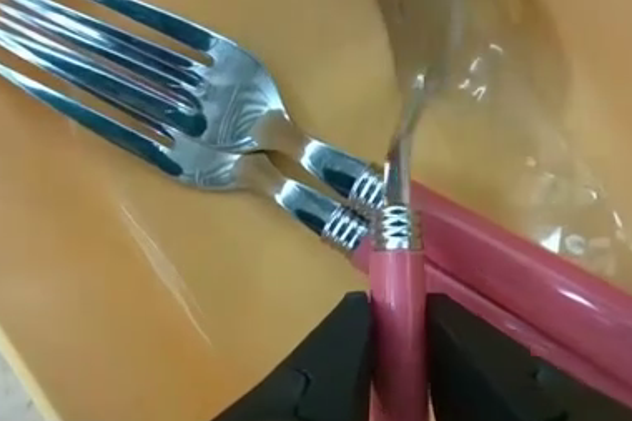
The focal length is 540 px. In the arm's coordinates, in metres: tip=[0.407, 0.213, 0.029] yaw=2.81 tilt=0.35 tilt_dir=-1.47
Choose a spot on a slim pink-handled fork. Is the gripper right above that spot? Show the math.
Slim pink-handled fork: pixel (343, 228)
Spot straight below the gripper: (398, 315)
Error right in the picture ≈ -0.014 m
Error up in the picture ≈ 0.016 m
Picture right, in the arm's axes = (cos(yaw), sin(yaw)) = (cos(2.81), sin(2.81)) = (-0.946, 0.326)
Picture up, in the arm's axes = (-sin(yaw), cos(yaw)) = (-0.326, -0.946)
Move = error right × picture right + error up × picture up = -0.014 × (-0.946, 0.326) + 0.016 × (-0.326, -0.946) = (0.008, -0.020) m
Goal = tip + move = (0.407, 0.213) + (0.008, -0.020) = (0.415, 0.193) m
Distance to move = √(0.008² + (-0.020)²) = 0.022 m
Lined up (within 0.02 m)? 0.022 ≥ 0.02, so no
